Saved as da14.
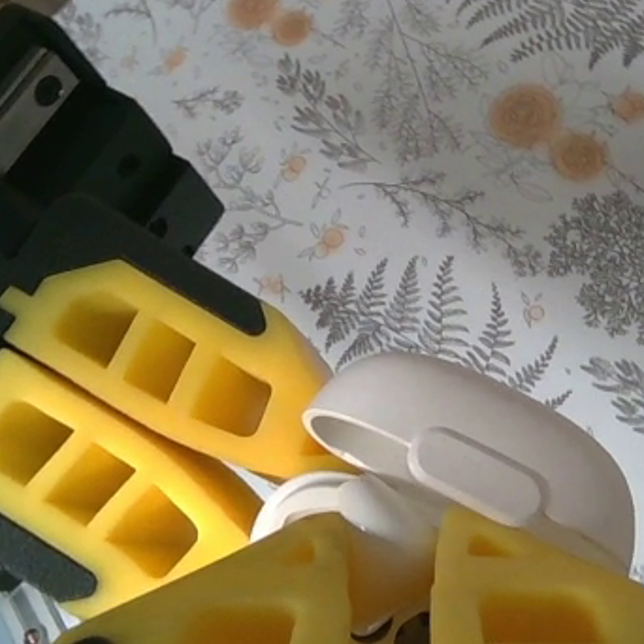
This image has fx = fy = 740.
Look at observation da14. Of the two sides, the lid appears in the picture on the right.
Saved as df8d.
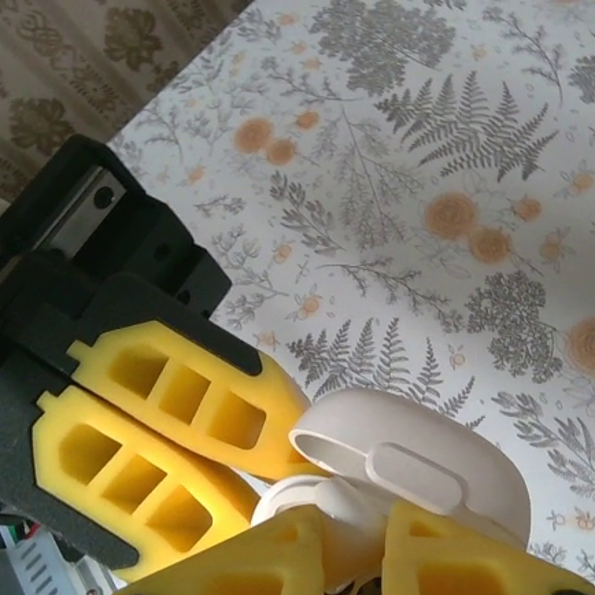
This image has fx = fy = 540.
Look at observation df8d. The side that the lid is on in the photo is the right.
